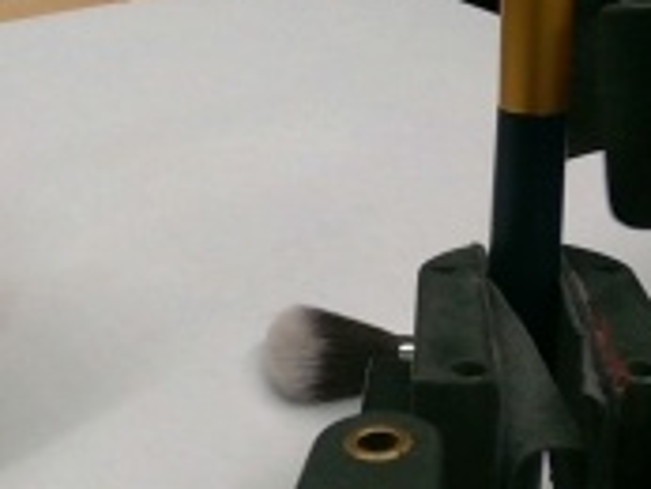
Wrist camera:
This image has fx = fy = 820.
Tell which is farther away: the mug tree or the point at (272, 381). not found
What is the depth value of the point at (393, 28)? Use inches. 19 inches
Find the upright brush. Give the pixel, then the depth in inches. (536, 73), 3 inches
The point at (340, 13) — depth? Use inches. 20 inches
